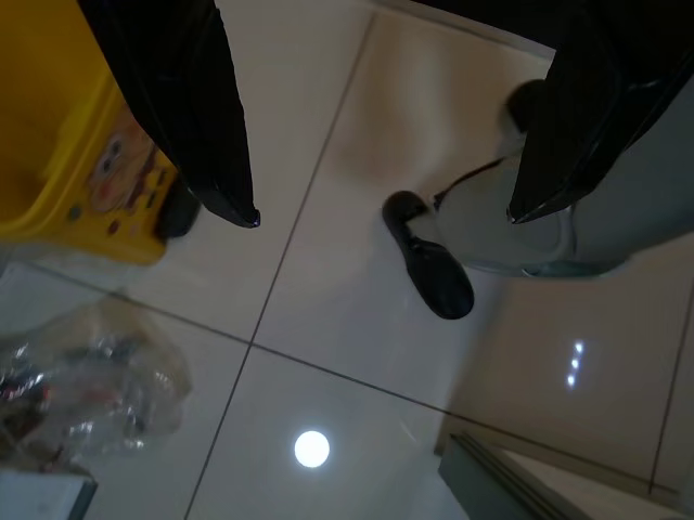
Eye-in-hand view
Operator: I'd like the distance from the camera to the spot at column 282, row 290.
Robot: 62 cm.
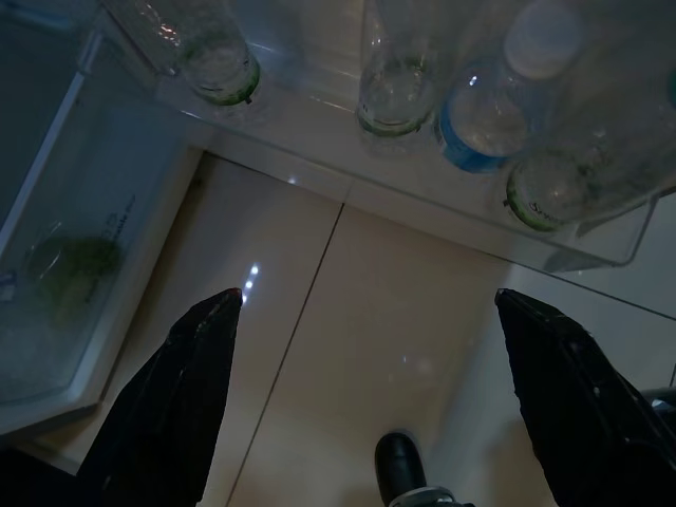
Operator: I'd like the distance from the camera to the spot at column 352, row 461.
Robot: 64 cm.
